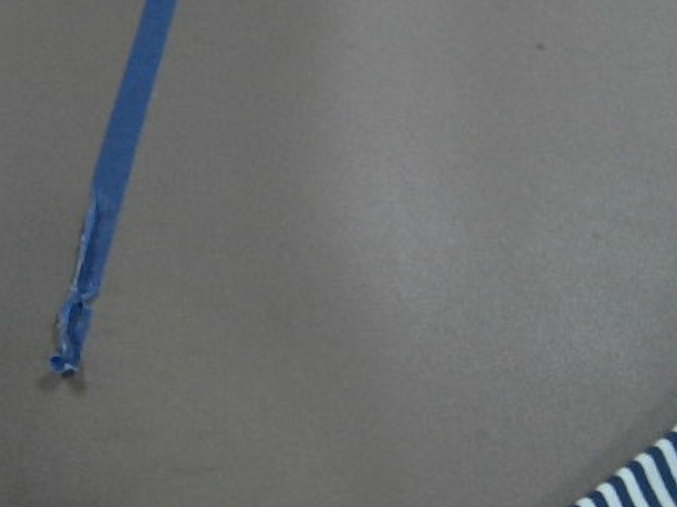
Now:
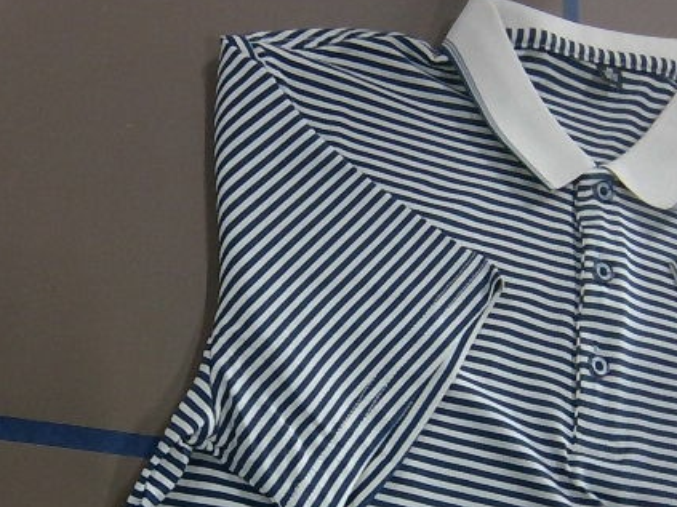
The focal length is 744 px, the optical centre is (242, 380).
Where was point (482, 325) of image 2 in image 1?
out of view
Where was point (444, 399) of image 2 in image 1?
out of view
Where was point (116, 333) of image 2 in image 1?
out of view
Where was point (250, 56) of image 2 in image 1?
out of view
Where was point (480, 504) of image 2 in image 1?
out of view
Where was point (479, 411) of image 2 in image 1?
out of view
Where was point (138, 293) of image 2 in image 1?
out of view
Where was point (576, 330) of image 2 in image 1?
out of view
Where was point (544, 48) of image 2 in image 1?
out of view
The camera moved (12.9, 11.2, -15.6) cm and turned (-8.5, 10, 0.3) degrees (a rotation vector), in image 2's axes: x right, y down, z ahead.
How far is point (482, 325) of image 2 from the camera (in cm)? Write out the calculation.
Match in image 1: out of view, so can't triangulate
Estimated depth ≈ 36.3 cm
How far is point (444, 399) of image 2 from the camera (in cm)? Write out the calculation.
Match in image 1: out of view, so can't triangulate
Estimated depth ≈ 34.8 cm
